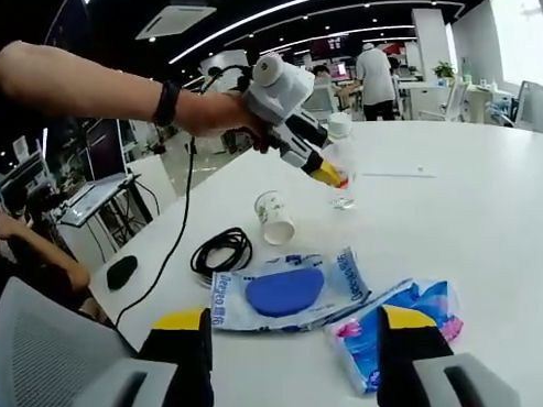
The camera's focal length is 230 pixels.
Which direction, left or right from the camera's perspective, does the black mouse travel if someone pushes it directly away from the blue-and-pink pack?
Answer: Left
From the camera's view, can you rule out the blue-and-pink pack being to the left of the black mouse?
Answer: Yes
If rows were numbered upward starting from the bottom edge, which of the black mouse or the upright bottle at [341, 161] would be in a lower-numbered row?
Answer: The black mouse
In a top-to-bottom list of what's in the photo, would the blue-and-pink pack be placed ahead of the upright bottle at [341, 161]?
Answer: No
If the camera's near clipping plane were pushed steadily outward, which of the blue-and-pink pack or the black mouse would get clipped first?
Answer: The blue-and-pink pack
